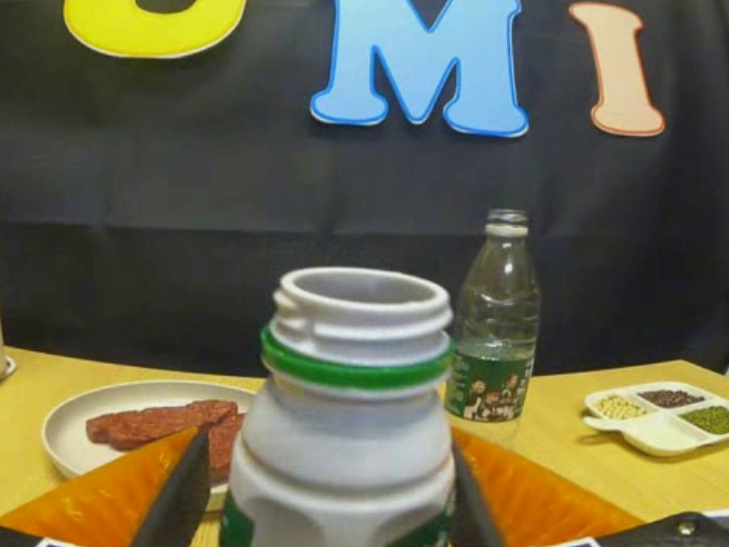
**Question:** I want to know how far pixel x=100, y=114 is from the camera. A rough figure will do.
**Answer:** 0.58 m.

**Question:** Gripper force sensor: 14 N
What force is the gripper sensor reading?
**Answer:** The gripper force sensor reads 14 N.

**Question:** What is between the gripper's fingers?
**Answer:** A white plastic bottle

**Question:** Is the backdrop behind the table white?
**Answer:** No, the backdrop is black.

**Question:** Is pixel x=3, y=227 nearer the camera than the plate at x=73, y=415, or is it the reverse?
**Answer:** The plate at x=73, y=415.

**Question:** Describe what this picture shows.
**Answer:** A gripper with orange pads is around an open white bottle at a wooden table with a plate of meat, a clear bottle and a divided dish of beans, in front of a black backdrop with colourful letters.

**Question:** Estimate depth: pixel x=151, y=398. A rough figure will do.
**Answer:** 0.36 m.

